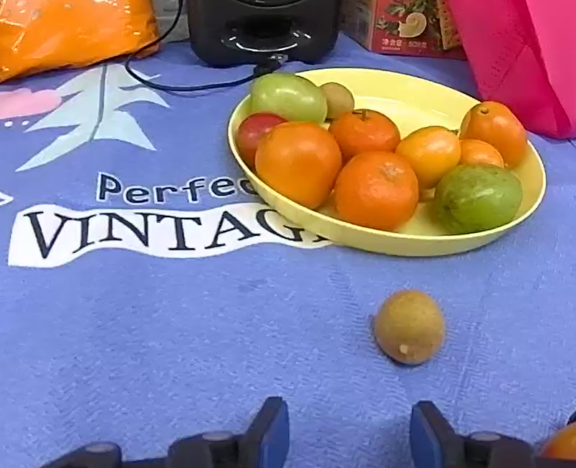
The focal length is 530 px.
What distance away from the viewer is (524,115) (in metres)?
0.350

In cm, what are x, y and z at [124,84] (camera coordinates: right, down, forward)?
(-12.1, -11.0, 36.9)

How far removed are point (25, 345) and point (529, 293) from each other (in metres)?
0.212

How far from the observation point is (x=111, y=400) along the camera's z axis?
165mm

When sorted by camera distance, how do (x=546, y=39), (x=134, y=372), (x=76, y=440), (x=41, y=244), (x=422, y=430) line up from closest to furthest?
(x=422, y=430) < (x=76, y=440) < (x=134, y=372) < (x=41, y=244) < (x=546, y=39)

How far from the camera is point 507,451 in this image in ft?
0.291

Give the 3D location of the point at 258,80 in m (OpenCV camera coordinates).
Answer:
(-0.018, -0.089, 0.302)

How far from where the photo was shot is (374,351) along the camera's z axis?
0.632ft

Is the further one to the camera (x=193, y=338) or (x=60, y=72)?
(x=60, y=72)

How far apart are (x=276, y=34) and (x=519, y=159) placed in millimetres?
216

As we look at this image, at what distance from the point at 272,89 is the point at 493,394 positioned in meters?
0.203

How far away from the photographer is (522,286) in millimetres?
226

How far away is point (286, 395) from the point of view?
17.4 cm

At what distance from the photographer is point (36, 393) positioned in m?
0.164

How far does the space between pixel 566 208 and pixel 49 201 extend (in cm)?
28.4

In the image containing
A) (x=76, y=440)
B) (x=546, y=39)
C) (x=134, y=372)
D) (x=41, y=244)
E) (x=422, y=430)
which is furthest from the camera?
(x=546, y=39)

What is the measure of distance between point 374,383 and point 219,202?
12.4 cm

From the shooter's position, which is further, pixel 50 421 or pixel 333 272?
pixel 333 272

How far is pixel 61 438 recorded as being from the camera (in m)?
0.152

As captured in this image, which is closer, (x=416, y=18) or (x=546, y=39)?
(x=546, y=39)

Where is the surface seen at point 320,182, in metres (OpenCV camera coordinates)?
(0.015, -0.024, 0.247)

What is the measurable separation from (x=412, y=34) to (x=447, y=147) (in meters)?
0.223

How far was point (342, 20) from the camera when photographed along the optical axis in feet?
1.596
